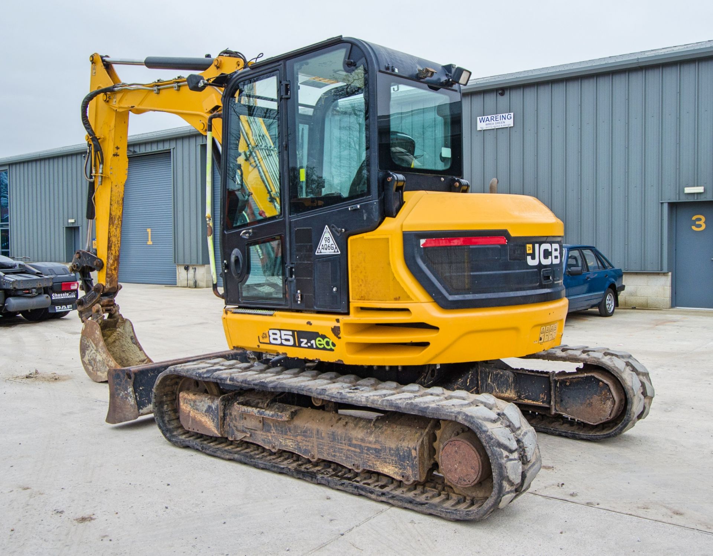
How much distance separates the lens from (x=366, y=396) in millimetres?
4316

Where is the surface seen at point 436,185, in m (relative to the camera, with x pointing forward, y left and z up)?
(5.08, -0.62, 0.72)

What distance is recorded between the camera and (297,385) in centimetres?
471

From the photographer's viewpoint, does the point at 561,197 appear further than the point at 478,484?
Yes

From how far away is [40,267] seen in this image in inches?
553

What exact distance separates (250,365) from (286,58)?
248 cm

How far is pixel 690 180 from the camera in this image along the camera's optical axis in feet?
49.2

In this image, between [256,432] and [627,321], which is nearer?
[256,432]

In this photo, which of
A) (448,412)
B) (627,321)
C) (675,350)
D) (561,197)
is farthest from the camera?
(561,197)

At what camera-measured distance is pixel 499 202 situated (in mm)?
4730

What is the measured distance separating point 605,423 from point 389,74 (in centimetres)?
345

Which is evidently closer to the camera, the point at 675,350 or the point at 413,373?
the point at 413,373

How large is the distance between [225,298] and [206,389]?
0.80 meters

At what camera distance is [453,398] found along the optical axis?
415cm

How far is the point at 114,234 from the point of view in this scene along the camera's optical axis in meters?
7.70

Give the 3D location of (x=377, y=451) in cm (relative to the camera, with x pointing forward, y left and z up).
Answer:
(438, -14, -115)

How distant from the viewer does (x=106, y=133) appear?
756 centimetres

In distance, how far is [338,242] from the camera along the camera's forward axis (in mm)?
4656

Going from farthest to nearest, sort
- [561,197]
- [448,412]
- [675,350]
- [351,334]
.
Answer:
[561,197]
[675,350]
[351,334]
[448,412]

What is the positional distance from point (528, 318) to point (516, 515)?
4.37ft

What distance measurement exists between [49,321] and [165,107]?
30.1 ft

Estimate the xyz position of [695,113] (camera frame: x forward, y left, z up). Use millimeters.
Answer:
(14859, -7665, 3734)

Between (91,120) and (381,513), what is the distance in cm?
581
